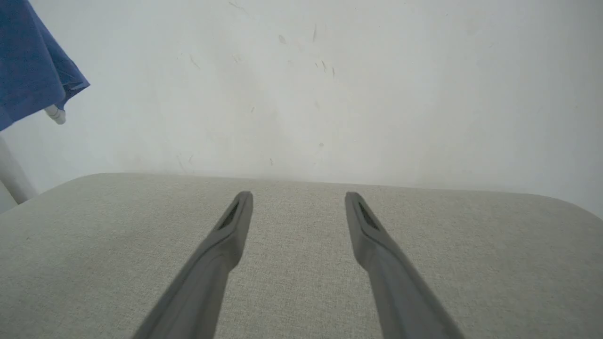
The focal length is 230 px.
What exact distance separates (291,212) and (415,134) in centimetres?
31.0

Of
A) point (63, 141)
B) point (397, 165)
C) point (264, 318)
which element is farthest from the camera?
point (63, 141)

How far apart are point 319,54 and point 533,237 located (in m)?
0.438

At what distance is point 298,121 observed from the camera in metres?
0.507

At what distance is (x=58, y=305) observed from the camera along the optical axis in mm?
220

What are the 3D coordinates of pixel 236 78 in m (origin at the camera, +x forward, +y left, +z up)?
(0.491, 0.139, 0.230)

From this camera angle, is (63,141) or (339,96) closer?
(339,96)

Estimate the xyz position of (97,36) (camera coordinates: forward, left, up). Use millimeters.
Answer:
(510, 474, 348)

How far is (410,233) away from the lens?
29.2cm

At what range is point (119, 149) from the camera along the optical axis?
0.662 meters

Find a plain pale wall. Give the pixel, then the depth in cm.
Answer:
(329, 93), 46.5 cm

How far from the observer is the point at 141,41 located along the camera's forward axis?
19.49 inches

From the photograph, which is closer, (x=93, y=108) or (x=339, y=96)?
(x=339, y=96)

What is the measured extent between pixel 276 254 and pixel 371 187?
0.247 metres

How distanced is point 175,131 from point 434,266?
24.61 inches

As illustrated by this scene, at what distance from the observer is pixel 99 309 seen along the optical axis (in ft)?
0.709

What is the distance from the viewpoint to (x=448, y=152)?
1.539 feet

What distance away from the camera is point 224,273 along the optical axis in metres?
0.077

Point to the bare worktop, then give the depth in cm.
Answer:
(301, 291), 22.2 cm
